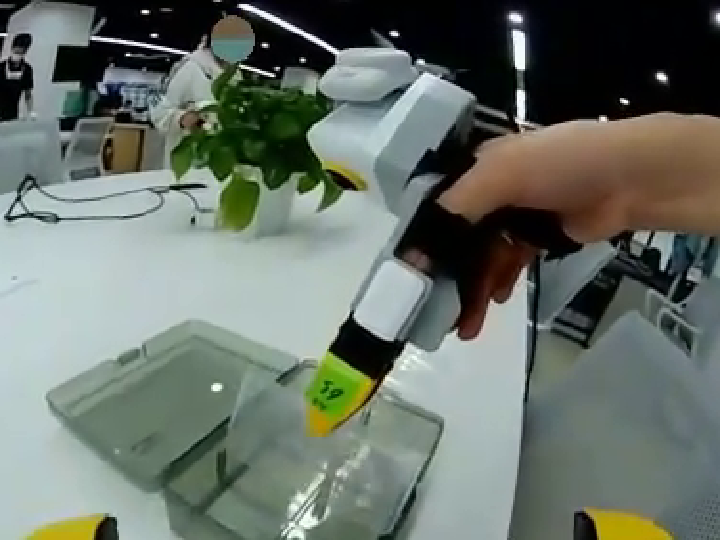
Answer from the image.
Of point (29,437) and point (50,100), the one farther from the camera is point (50,100).
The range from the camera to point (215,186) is 1056 mm.
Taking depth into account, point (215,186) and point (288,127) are 512 mm apart.
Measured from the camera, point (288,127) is 628 mm away.
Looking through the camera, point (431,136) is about 170 mm away.
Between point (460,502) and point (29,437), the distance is 313 mm.
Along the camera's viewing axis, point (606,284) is 2618 mm out.
